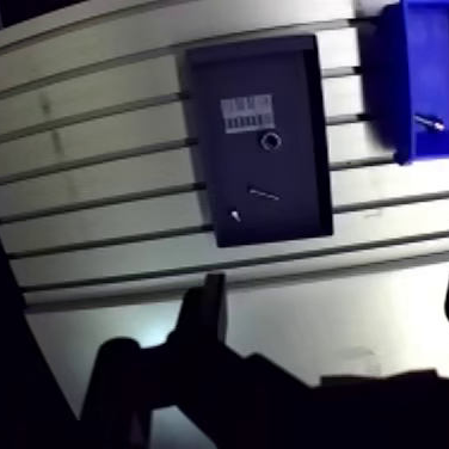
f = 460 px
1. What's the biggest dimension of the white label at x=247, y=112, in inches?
Best guess, 2.0 inches.
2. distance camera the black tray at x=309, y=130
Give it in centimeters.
It's 46.0 centimeters away.
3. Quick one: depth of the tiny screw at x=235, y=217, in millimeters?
Close to 496 millimeters.
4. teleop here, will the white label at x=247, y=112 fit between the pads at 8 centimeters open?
Yes.
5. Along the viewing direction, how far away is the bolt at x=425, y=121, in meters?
Roughly 0.452 meters.
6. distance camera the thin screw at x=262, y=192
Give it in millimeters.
Its depth is about 485 millimeters.
